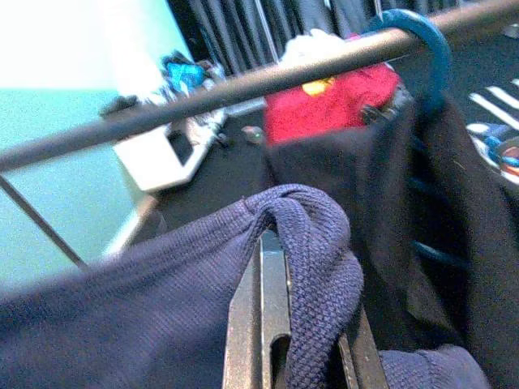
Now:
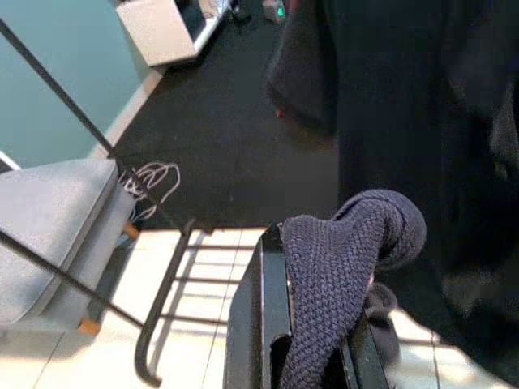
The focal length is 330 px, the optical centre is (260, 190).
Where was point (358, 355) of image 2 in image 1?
on the gripper
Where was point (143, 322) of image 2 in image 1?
out of view
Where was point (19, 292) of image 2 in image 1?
out of view
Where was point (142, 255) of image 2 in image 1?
out of view
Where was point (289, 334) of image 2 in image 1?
on the gripper
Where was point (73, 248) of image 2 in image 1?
out of view
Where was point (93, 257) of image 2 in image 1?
out of view
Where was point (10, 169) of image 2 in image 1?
out of view
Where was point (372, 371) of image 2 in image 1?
on the gripper
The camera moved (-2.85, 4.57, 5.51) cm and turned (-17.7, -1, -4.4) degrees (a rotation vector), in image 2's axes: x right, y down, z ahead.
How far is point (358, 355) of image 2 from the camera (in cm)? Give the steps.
Match in image 1: it moves with the camera, so can't triangulate
Estimated depth ≈ 6.2 cm
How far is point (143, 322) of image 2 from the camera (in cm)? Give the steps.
Match in image 1: out of view, so can't triangulate
Estimated depth ≈ 94.0 cm
